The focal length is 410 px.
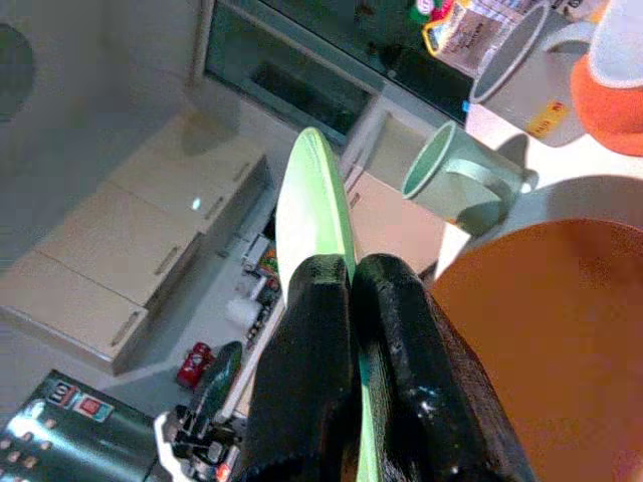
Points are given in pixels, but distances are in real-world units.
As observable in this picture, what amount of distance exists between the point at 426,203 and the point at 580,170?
0.125 meters

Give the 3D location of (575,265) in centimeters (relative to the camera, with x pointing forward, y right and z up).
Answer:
(21.1, 13.4, -1.4)

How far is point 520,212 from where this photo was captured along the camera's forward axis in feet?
1.123

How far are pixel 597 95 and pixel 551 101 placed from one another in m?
0.102

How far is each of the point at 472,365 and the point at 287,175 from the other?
17.2cm

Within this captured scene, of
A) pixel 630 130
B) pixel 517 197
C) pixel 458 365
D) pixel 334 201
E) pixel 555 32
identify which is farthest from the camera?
pixel 517 197

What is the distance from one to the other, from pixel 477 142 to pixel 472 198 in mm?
53

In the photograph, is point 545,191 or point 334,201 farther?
point 545,191

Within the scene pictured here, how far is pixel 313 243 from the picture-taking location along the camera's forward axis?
18.8 cm

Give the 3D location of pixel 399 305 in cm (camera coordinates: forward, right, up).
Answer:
(6.9, 1.4, -1.2)

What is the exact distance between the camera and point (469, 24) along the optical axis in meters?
0.417

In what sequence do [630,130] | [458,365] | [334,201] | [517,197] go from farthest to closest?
1. [517,197]
2. [630,130]
3. [334,201]
4. [458,365]

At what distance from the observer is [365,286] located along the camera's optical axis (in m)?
0.084

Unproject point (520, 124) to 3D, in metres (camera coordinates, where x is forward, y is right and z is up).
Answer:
(0.331, 0.166, 0.094)

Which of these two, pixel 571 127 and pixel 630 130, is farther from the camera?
pixel 571 127

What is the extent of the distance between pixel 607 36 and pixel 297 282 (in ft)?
0.759

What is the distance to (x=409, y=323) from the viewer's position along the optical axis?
6.5 centimetres

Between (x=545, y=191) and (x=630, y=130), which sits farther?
(x=545, y=191)

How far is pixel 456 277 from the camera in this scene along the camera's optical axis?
0.323 m

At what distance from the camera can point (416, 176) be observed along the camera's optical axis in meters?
0.417

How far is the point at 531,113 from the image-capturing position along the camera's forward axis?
12.47 inches

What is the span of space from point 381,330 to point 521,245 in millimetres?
232

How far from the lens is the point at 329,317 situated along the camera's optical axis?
2.55 inches
